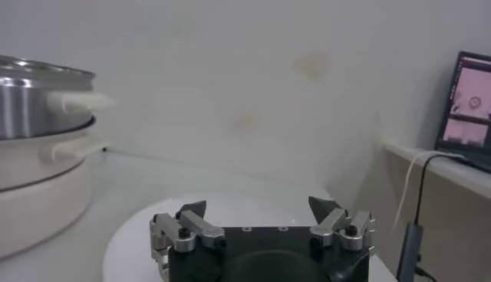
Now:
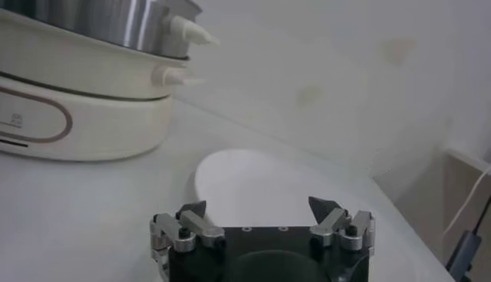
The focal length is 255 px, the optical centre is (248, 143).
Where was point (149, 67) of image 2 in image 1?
[34, 150]
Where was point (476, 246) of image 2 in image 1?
[419, 236]
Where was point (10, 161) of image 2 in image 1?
out of view
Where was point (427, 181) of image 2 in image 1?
[374, 178]
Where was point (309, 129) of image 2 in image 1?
[252, 154]
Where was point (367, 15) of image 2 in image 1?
[277, 39]
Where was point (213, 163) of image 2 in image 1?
[137, 224]
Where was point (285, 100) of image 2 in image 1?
[222, 131]
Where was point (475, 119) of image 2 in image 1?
[397, 112]
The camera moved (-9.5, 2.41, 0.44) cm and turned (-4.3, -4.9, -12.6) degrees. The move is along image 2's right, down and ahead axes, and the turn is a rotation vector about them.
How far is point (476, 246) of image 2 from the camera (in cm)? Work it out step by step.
Match in image 1: (419, 236)
Lens distortion: small
With the camera's turn undone = (419, 236) rotated by (4.3, 4.9, 12.6) degrees = (423, 258)
Disparity in x = 423 - 476 = -53 px
Pixels from centre = 423 - 248 = 175 px
Depth = (focal length · move right - pixels from centre · move ahead) / disparity = (255 · (-9.5) - 175 · 0.44) / (-53) = (-2422.5 - 77) / (-53) = -2499.5 / (-53) = 47.2 cm
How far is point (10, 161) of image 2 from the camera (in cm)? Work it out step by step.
Match in image 1: out of view, so can't triangulate
Estimated depth ≈ 27.3 cm
